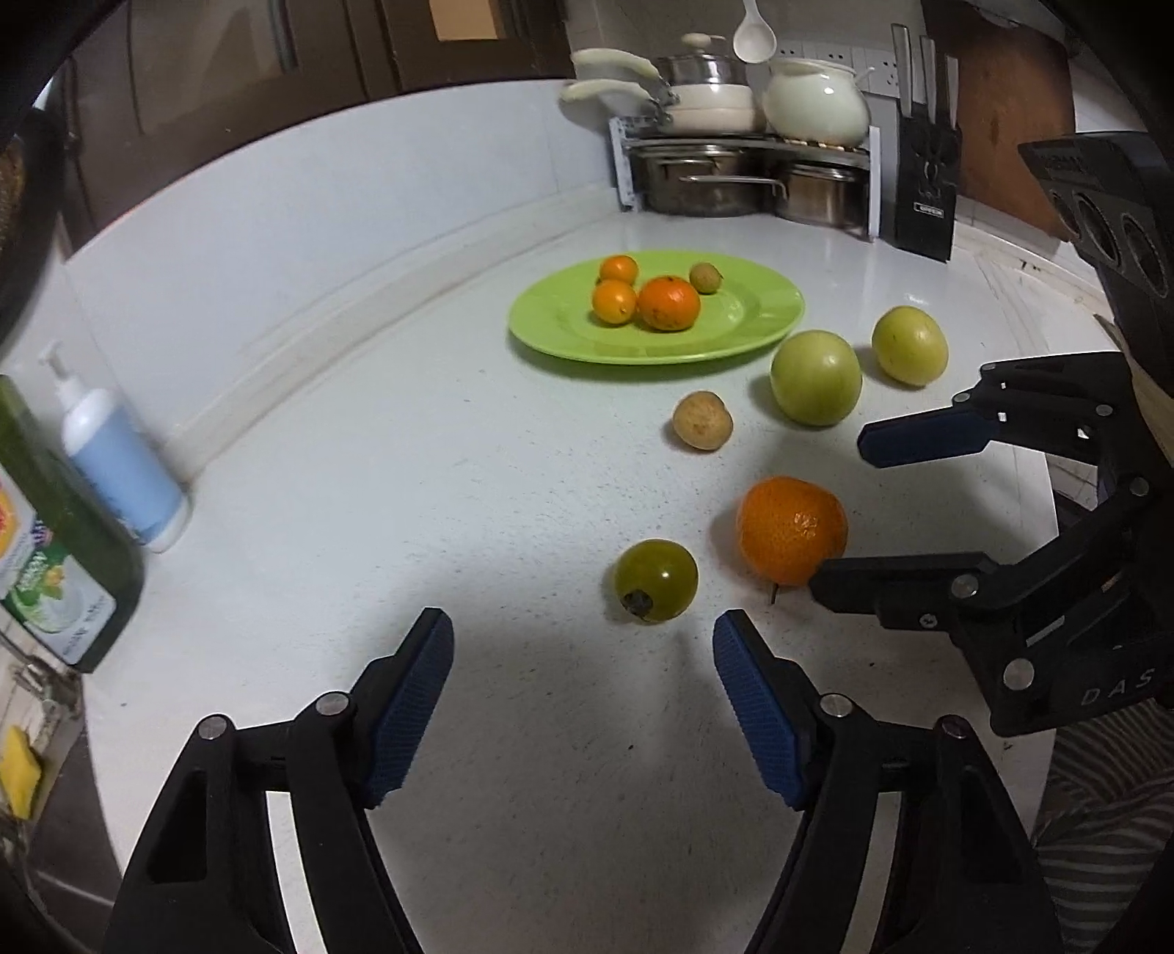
A time-of-flight sensor at the camera times light round trips. Which gives the shorter round trip: the small brown fruit at (703, 422) or the large orange at (792, 525)?
the large orange
If the photo were rotated a quarter turn clockwise, would the large orange at (792, 525) end up nearer the top or bottom?
bottom
